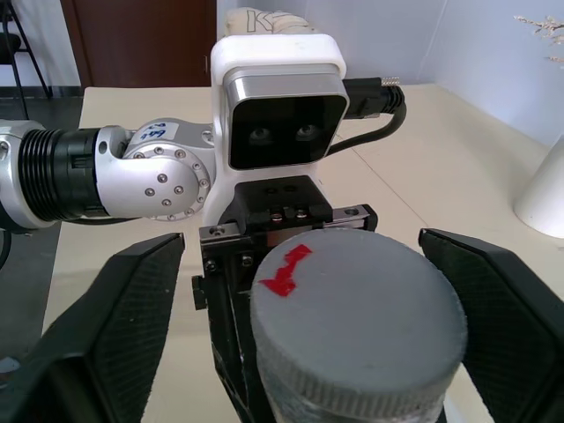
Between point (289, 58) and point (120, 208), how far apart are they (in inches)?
5.51

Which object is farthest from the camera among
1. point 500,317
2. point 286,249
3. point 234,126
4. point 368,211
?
point 368,211

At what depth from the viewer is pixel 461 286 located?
8.1cm

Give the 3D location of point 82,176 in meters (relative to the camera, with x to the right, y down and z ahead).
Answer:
(-0.108, -0.017, 0.193)

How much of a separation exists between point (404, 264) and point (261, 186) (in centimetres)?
7.8

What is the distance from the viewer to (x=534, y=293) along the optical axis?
0.065 meters

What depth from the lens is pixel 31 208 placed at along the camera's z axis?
196 millimetres

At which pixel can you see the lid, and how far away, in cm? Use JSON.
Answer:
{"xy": [357, 335], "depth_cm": 6.9}

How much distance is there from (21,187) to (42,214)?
0.065ft

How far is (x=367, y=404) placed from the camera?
0.209ft

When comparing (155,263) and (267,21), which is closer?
(155,263)

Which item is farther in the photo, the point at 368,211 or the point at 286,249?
the point at 368,211

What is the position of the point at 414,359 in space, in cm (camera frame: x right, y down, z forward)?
(2.7, 3.0, 6.9)

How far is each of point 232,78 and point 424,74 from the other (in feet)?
3.170

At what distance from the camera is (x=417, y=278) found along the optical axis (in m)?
0.082

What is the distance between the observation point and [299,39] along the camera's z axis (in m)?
0.120

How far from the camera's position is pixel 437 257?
0.092m

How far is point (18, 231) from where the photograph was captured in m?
0.208
